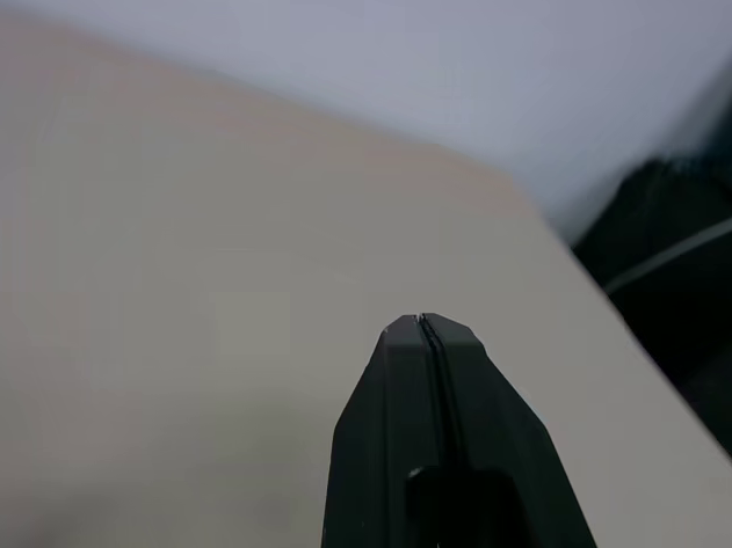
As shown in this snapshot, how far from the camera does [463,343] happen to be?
0.259ft

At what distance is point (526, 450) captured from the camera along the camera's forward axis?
0.063 metres

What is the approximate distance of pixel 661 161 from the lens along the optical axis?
0.844 m

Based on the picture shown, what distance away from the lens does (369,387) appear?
72 millimetres

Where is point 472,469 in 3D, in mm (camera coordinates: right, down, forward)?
(14, 26, 60)

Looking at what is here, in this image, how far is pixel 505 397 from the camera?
2.75 inches

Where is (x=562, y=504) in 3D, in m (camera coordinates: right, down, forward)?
(0.025, 0.030, 0.059)

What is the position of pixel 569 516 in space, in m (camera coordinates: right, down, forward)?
(0.026, 0.031, 0.058)

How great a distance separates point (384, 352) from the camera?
7.7 centimetres

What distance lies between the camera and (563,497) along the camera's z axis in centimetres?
5.9

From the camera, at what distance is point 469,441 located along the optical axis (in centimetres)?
6.2

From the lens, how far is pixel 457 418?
0.065m
